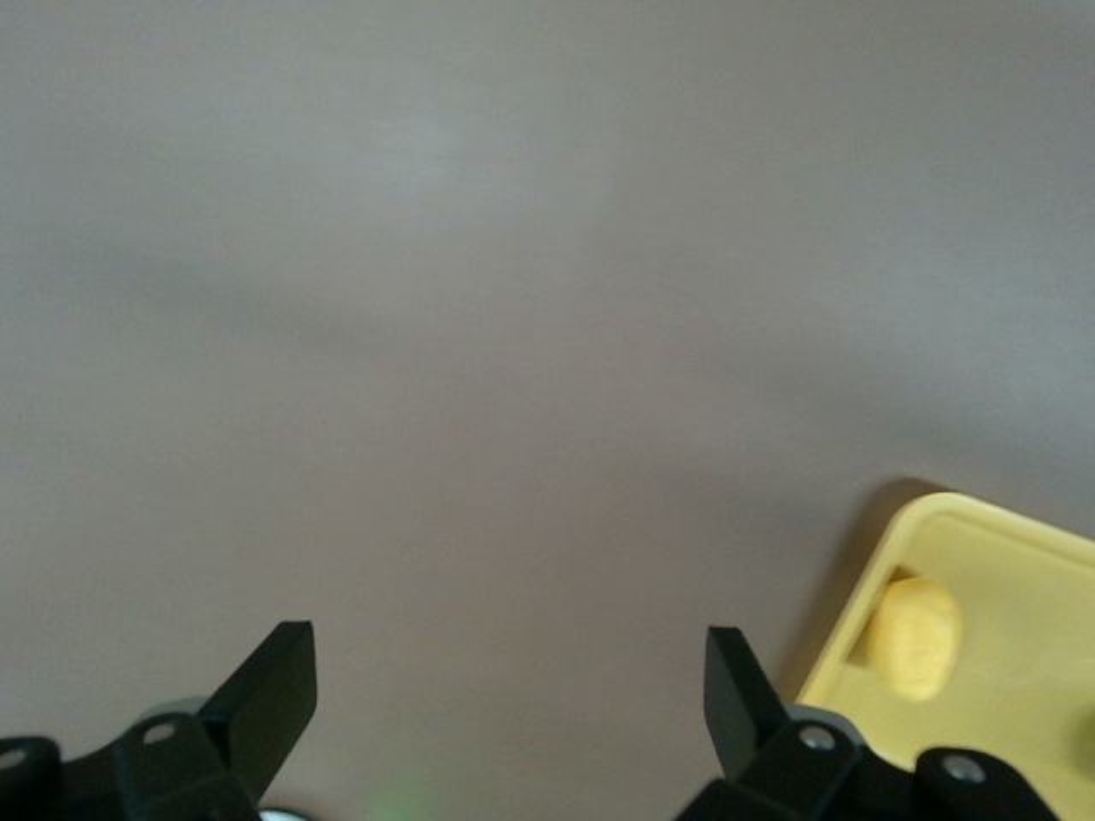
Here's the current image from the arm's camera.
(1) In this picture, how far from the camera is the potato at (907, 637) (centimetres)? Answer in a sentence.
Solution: The depth of the potato at (907, 637) is 48.1 centimetres.
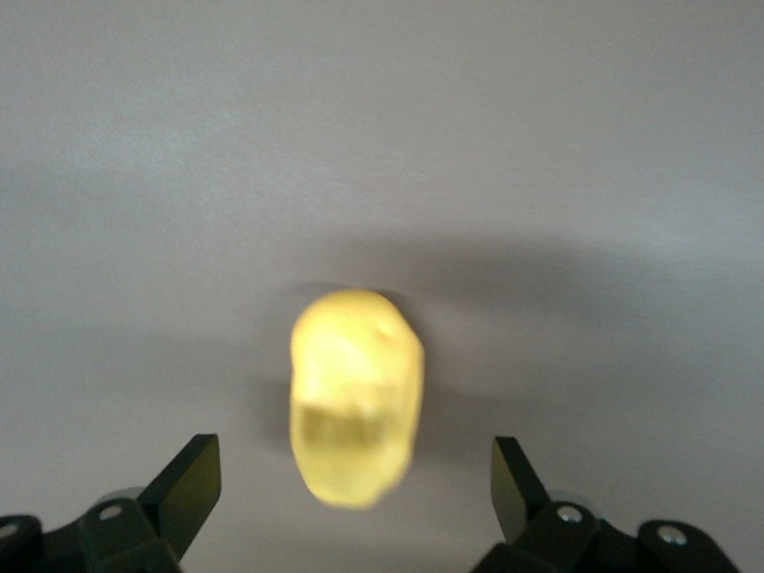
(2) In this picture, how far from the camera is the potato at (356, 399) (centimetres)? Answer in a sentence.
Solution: The depth of the potato at (356, 399) is 16.8 centimetres.
